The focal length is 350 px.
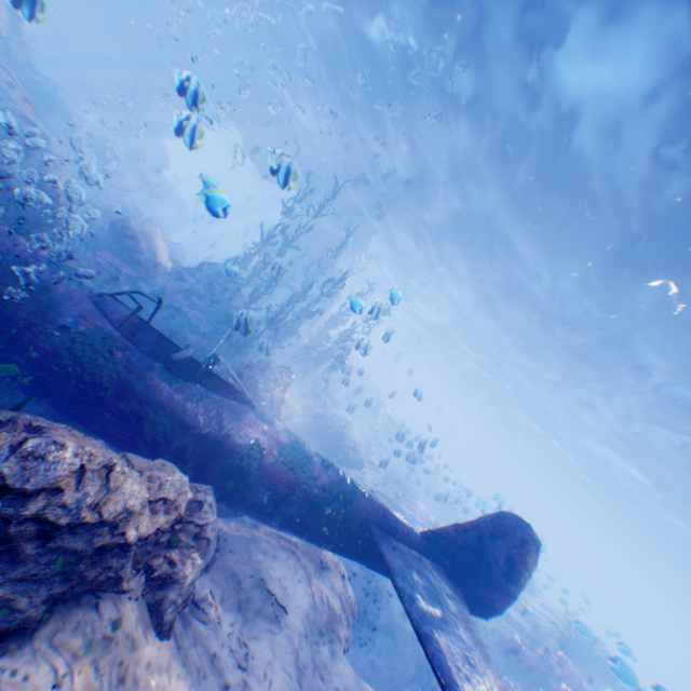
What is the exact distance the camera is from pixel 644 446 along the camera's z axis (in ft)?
65.8

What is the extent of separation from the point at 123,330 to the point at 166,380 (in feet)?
3.59

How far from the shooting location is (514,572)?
18.1 feet

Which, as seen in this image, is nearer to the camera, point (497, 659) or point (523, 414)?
point (497, 659)

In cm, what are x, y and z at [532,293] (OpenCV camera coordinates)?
(947, -265, 1747)

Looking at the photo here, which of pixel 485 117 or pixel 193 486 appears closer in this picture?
pixel 193 486

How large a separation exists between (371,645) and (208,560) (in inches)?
426

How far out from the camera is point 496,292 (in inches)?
798

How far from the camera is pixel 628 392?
17312mm

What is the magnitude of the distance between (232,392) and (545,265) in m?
15.1

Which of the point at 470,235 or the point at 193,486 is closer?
the point at 193,486

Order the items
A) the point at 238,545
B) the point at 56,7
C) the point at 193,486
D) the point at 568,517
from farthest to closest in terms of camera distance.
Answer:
the point at 568,517, the point at 56,7, the point at 238,545, the point at 193,486

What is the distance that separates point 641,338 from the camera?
1392 centimetres

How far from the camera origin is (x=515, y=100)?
10.7 meters

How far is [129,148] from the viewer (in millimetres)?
24172

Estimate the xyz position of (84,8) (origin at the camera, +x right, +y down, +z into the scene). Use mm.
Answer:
(-16933, -21912, 22438)

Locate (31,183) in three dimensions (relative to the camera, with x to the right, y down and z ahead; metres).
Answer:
(-6.66, -3.45, 7.34)

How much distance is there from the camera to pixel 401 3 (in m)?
11.3

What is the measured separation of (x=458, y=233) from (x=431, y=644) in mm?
18587

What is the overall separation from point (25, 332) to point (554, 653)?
2016cm

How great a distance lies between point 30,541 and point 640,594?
264 feet

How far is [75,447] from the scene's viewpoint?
2309mm

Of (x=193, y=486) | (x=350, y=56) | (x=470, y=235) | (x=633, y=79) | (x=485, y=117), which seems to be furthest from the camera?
(x=470, y=235)
